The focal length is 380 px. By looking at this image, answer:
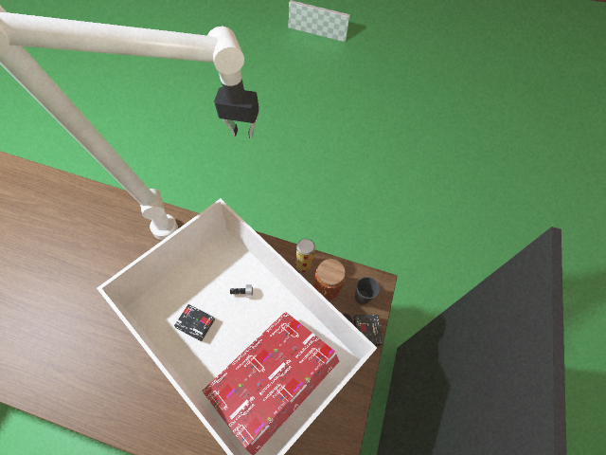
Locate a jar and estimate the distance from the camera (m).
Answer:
(329, 278), 1.055 m

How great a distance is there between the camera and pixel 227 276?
1.176 metres

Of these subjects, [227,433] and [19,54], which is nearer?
[19,54]

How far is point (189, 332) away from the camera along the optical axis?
1.057 meters

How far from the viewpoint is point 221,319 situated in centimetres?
110.9

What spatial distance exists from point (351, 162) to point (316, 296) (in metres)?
1.604

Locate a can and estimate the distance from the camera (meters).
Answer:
(305, 255), 1.090 meters

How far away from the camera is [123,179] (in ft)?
3.137

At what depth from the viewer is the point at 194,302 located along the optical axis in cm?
113.0

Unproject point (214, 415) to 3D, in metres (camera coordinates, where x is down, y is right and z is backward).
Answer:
(0.489, -0.230, -0.987)

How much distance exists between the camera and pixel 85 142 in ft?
2.702

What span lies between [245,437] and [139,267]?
1.678 feet

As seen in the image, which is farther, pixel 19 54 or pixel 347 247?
pixel 347 247

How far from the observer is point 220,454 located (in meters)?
0.949

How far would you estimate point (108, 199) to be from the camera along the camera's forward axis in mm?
1291

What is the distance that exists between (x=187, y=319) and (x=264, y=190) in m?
1.340

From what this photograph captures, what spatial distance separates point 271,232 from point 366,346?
1.298 m

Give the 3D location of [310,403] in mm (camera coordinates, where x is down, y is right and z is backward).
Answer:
(469, 19, -1014)

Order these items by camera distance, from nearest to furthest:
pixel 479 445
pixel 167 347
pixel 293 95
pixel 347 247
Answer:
pixel 479 445 → pixel 167 347 → pixel 347 247 → pixel 293 95

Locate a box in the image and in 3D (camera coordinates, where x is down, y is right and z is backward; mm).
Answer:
(369, 327), at (289, 193, -1096)
